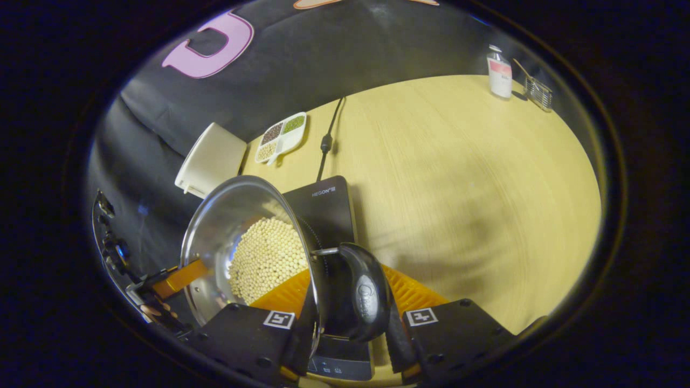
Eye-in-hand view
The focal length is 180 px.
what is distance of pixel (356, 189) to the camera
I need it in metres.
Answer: Approximately 0.259 metres.
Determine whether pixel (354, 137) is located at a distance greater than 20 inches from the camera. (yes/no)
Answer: No
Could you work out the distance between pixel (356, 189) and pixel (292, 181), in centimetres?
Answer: approx 13.5 centimetres
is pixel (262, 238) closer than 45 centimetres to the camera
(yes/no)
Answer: Yes
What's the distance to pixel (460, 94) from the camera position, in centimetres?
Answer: That's 26.6 centimetres.
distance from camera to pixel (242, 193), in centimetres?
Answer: That's 20.8 centimetres.
